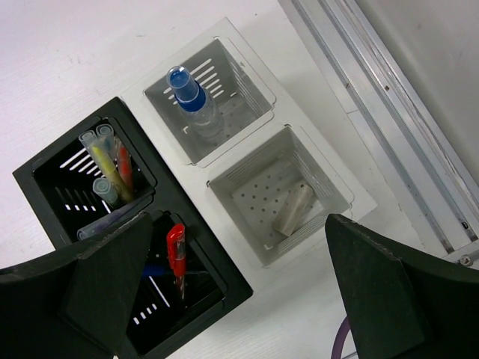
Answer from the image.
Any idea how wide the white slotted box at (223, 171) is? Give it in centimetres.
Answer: Around 10.4 cm.
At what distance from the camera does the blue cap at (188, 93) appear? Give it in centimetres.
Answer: Around 21.5 cm.
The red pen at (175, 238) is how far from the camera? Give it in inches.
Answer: Around 7.9 in.
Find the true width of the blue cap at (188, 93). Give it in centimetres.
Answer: Around 2.0 cm.
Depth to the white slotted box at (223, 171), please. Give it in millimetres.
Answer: Around 218 mm.
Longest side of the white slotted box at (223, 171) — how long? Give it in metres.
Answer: Around 0.180 m.
